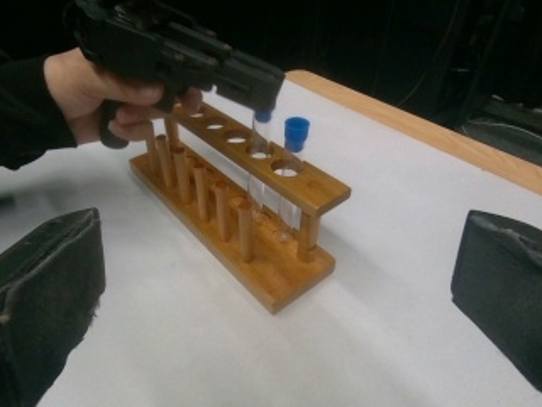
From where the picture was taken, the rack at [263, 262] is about 29.2 cm away.
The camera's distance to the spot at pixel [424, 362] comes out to 25.1 cm.
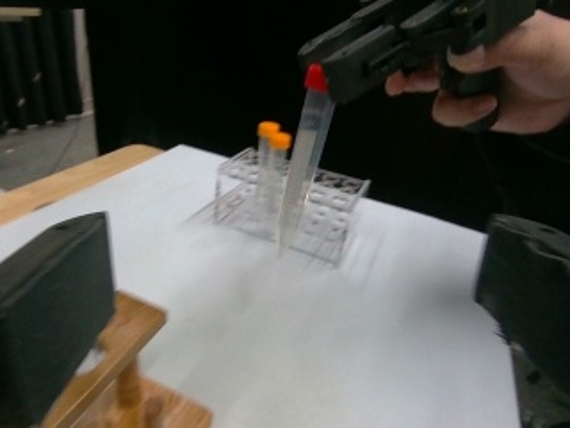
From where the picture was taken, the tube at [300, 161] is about 22.5 cm away.
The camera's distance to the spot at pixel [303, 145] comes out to 22.2 cm.
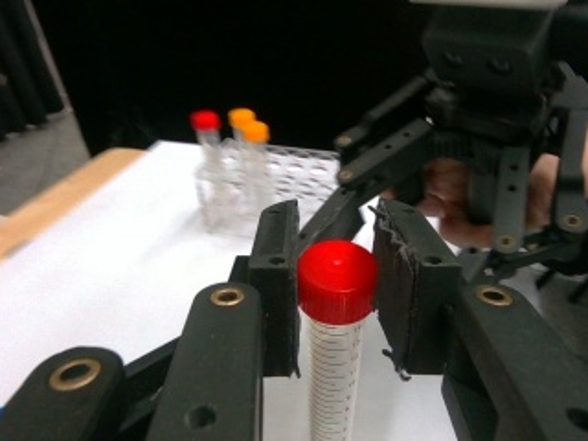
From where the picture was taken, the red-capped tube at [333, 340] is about 8.9 cm away.
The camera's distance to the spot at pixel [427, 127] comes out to 18.9 cm.
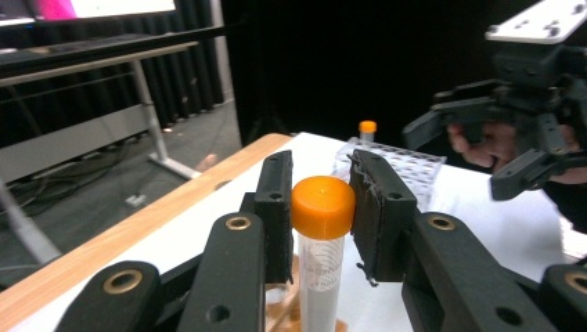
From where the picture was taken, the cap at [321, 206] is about 8.7 cm away.
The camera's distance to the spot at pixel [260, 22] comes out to 139.9 cm.
